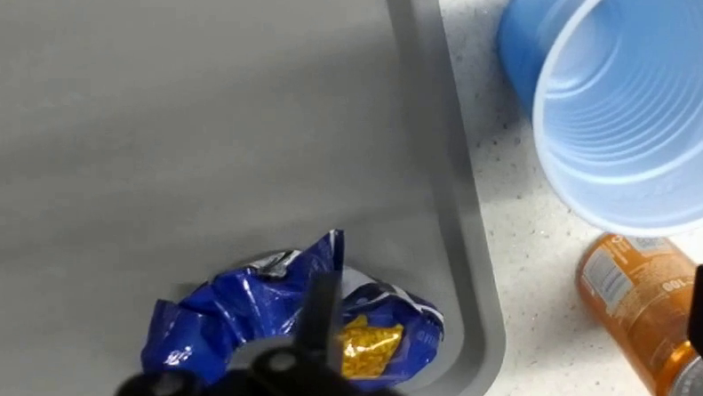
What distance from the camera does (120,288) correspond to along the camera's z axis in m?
0.338

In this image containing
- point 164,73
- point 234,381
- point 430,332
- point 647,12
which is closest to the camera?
point 234,381

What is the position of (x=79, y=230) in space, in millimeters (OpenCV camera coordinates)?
(-131, 16, 325)

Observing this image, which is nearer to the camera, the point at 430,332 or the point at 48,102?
the point at 48,102

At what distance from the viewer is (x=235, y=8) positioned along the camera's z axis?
0.289 meters

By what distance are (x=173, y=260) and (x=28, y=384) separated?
0.111 meters

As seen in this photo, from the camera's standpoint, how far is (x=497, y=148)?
32.4 cm

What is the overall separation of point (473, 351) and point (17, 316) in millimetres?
241

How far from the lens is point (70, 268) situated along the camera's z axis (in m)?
0.332

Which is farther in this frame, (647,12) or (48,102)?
(48,102)

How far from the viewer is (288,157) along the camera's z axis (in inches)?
12.46

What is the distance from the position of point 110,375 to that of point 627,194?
281 mm

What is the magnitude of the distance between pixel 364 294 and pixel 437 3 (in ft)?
0.441

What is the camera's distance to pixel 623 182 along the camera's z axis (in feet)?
0.785

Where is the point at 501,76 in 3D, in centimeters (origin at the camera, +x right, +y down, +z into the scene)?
(7.2, -5.8, 31.0)

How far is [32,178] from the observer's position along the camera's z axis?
31.3 centimetres

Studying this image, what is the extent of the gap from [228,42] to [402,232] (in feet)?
0.413

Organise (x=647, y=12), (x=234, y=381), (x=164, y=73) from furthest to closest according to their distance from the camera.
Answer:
(x=164, y=73) > (x=647, y=12) > (x=234, y=381)

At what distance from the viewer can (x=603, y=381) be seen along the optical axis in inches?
15.36

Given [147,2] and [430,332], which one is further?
[430,332]

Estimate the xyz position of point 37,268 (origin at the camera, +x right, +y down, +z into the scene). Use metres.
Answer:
(-0.154, 0.035, 0.331)

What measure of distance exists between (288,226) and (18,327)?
5.85 inches

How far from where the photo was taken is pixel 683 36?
25.5cm
